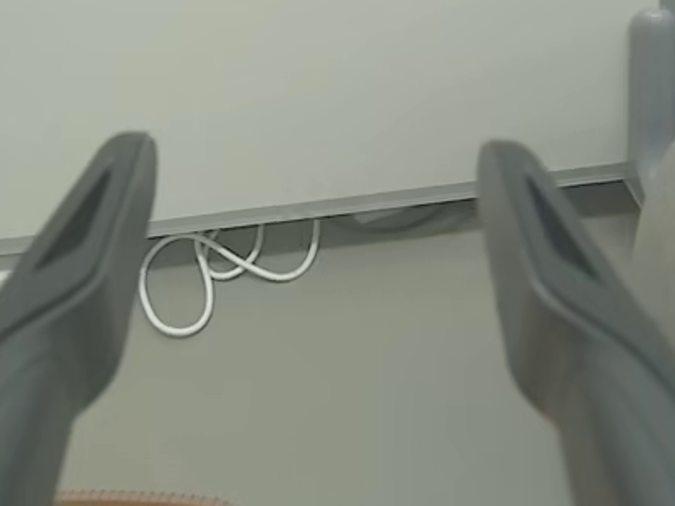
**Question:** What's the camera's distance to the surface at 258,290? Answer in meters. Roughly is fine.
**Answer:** 0.86 meters or so.

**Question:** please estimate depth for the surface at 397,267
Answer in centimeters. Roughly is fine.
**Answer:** Roughly 86 centimeters.

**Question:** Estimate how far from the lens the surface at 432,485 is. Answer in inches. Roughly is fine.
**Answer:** 26 inches or so.

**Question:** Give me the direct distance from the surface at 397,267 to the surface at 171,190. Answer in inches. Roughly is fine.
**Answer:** roughly 10 inches

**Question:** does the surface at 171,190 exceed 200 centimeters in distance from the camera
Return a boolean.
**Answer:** False

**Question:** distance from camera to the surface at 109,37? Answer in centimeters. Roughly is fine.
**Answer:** The depth is 71 centimeters.

